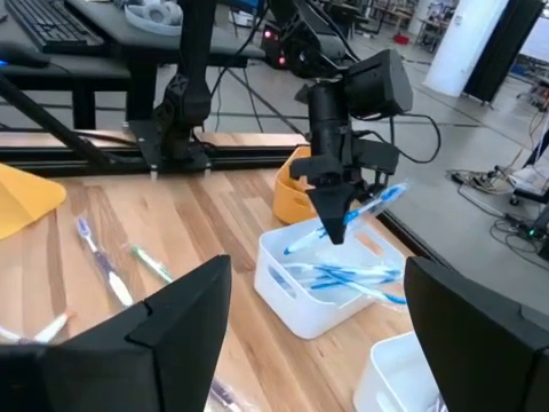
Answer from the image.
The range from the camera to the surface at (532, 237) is 9.1 feet.
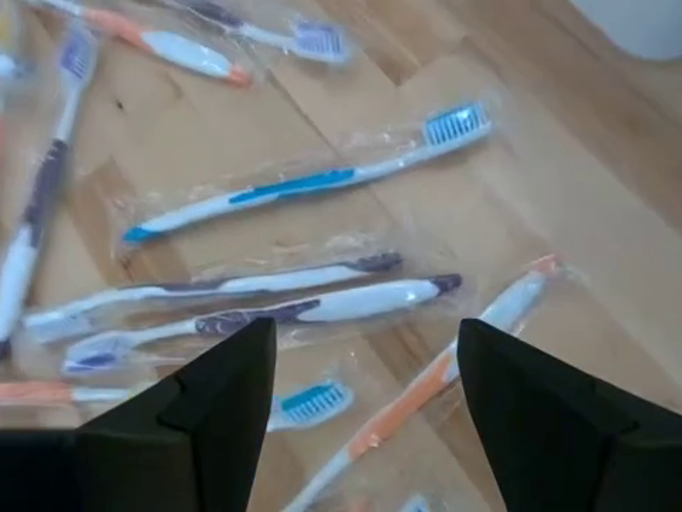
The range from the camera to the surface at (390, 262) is 0.7 feet.
